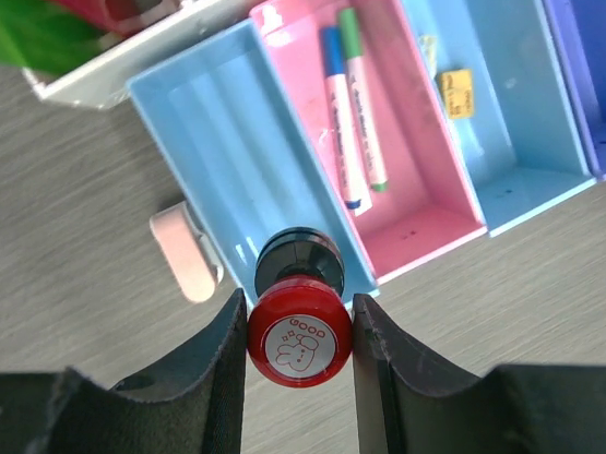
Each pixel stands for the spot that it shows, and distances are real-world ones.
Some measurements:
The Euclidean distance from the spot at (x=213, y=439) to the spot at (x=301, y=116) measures 0.25 m.
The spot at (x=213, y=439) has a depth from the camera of 0.08 m.
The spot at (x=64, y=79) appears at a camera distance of 0.21 m.
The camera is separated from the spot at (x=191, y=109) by 0.29 m.
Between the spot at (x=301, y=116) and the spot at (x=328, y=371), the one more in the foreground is the spot at (x=328, y=371).
